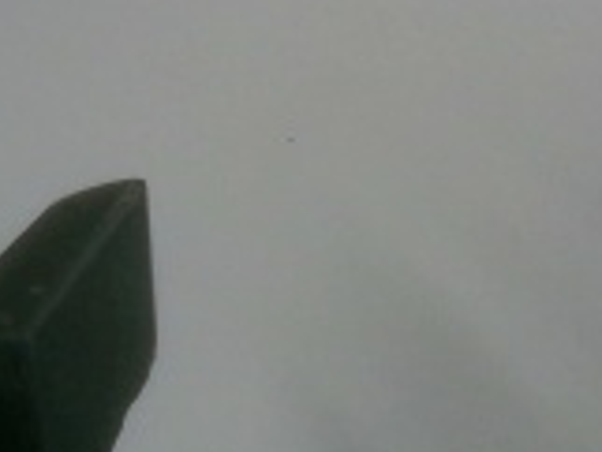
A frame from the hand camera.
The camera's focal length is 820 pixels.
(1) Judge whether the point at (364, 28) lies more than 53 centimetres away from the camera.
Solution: no
